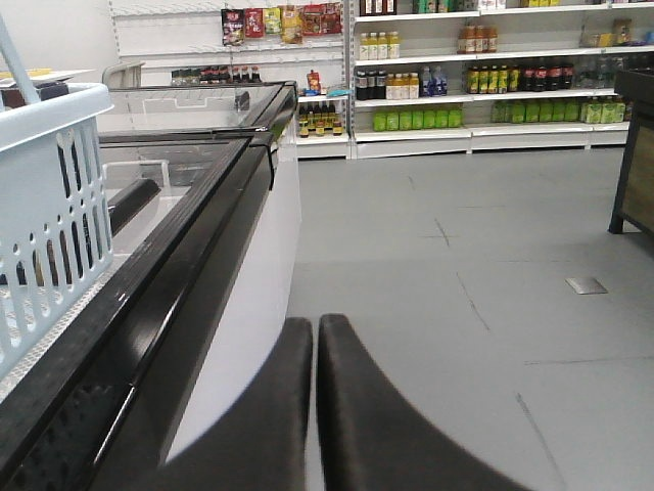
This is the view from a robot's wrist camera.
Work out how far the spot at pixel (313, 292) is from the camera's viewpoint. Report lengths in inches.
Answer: about 79.9 inches
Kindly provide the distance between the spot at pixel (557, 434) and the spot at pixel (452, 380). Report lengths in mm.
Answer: about 305 millimeters
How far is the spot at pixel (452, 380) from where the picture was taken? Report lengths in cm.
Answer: about 151.2 centimeters
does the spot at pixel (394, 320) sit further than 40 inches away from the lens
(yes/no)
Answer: yes
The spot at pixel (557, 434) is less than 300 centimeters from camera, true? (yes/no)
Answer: yes
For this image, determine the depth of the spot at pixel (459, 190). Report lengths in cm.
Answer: about 308.1 centimeters
